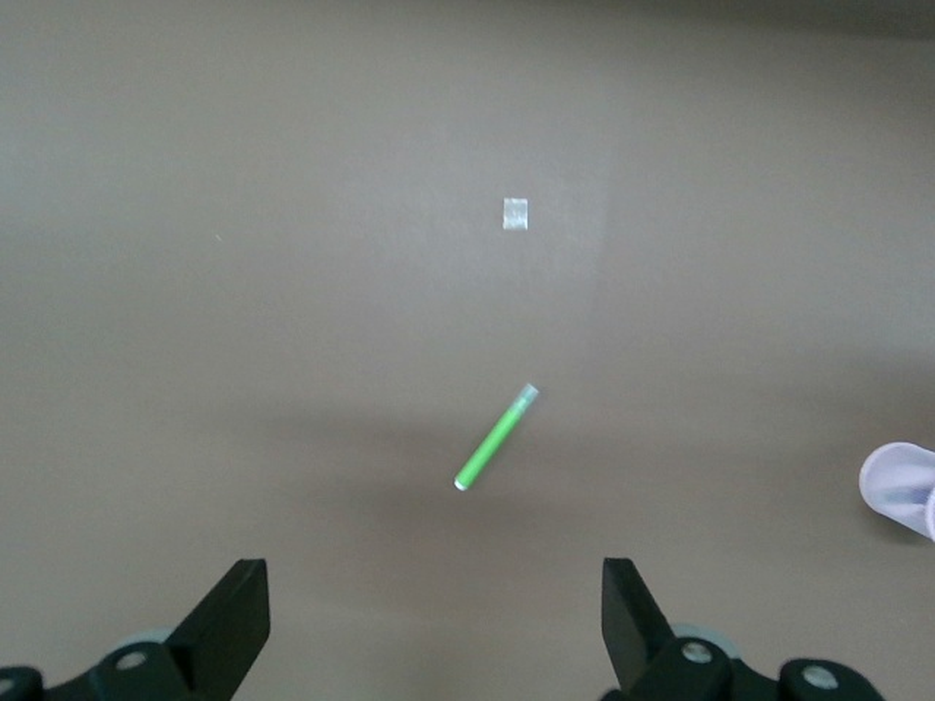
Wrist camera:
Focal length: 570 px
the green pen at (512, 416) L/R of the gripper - Right
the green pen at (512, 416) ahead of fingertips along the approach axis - 417mm
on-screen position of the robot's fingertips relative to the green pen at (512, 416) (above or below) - Below
